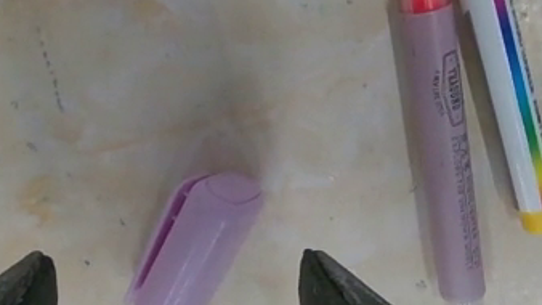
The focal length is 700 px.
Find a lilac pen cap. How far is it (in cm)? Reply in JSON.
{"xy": [212, 211], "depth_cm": 17.7}
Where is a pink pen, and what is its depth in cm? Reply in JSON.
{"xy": [428, 18], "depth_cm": 14.7}
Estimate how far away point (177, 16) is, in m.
0.16
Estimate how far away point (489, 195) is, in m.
0.17
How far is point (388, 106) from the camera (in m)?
0.17
